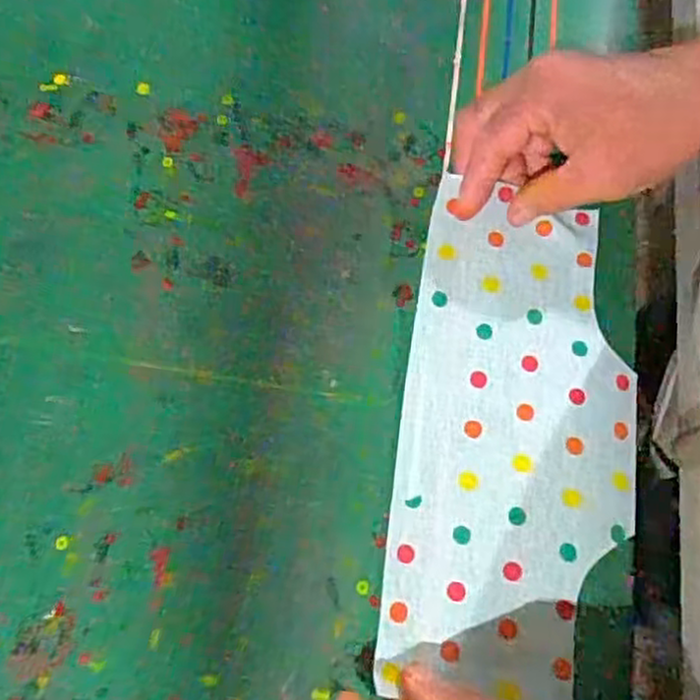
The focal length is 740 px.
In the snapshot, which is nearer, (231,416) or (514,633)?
(514,633)

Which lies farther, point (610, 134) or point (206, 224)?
point (206, 224)

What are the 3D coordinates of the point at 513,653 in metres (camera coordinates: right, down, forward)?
(0.083, 0.153, 0.383)

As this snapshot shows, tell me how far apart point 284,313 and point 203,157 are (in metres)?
0.12

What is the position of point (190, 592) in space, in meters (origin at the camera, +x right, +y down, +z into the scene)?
(-0.085, 0.128, 0.402)

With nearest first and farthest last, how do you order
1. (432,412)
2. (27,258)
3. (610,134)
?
(610,134)
(432,412)
(27,258)

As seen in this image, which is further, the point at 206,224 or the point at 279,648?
the point at 206,224

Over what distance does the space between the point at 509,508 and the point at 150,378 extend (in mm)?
215

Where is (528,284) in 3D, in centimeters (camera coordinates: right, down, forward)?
(10.5, -3.9, 43.1)

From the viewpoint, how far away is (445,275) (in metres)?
0.43

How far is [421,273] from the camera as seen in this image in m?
0.43

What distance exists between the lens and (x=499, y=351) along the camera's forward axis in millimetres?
423

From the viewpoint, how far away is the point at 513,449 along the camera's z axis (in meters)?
0.41

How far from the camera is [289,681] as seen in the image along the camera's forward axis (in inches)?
15.08

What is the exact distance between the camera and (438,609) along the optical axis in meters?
0.39

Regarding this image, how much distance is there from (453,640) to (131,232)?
298 millimetres

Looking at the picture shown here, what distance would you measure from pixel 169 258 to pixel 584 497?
0.28 metres

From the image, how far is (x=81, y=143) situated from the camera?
47.3cm

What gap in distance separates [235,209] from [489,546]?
0.823 ft

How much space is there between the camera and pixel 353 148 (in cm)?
47.1

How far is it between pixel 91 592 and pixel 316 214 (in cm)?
25.0

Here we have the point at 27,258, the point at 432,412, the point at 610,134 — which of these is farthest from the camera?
the point at 27,258

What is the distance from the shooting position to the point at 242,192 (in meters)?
0.47
